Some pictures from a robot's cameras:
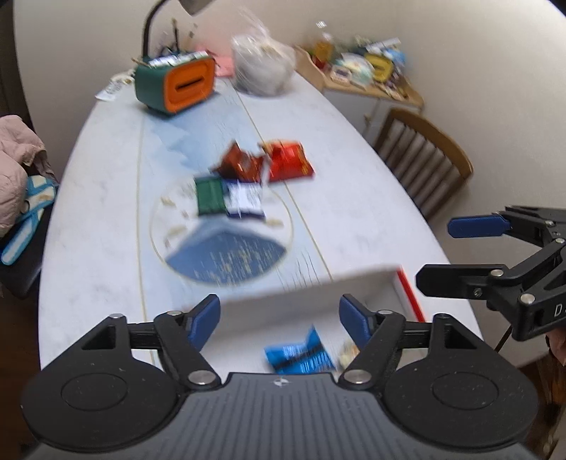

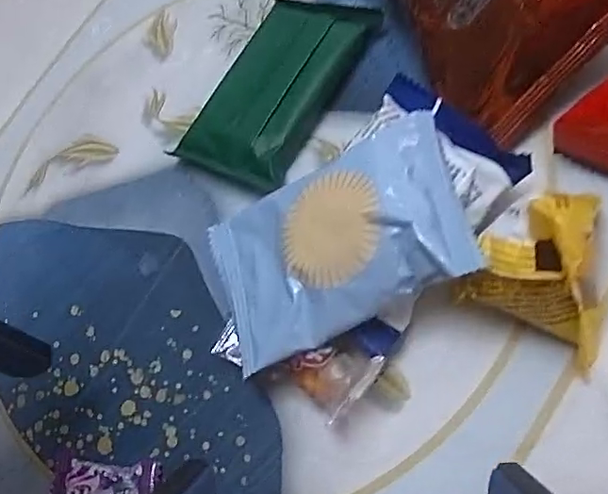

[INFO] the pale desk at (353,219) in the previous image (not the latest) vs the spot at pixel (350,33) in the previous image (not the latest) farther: The spot at pixel (350,33) in the previous image (not the latest)
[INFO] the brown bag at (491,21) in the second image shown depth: 22 centimetres
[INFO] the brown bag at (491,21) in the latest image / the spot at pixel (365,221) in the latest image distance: 8 centimetres
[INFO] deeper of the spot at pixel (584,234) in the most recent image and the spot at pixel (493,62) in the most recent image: The spot at pixel (493,62) in the most recent image
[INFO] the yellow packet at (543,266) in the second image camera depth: 18 centimetres
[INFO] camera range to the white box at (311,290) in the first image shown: 30 centimetres
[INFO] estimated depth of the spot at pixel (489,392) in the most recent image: 21 centimetres
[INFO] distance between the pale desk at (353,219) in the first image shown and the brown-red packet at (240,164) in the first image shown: 25 centimetres
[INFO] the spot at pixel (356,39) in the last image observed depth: 27 centimetres
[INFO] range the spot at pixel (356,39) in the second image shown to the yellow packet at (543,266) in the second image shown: 13 centimetres
